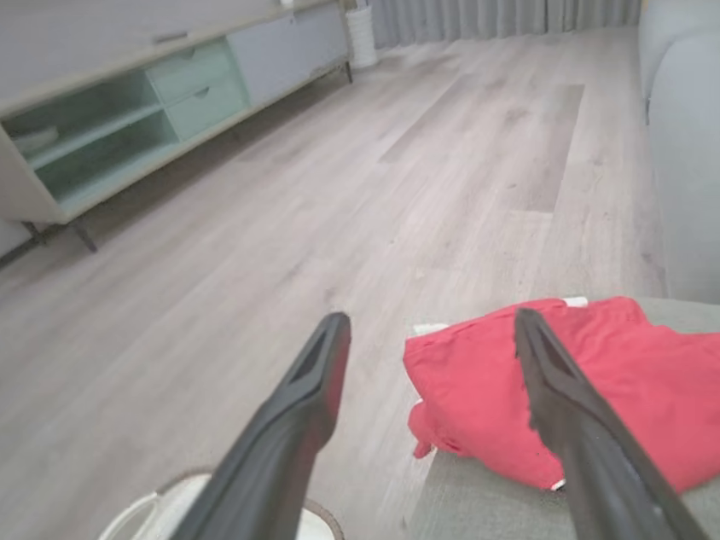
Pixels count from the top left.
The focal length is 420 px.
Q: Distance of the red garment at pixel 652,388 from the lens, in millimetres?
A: 263
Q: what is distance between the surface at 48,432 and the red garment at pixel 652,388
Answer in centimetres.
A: 112
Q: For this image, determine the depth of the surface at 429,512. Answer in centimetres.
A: 28
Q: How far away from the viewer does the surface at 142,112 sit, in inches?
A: 68
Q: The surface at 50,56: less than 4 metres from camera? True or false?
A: True.
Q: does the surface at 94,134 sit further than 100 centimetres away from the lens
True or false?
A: True.
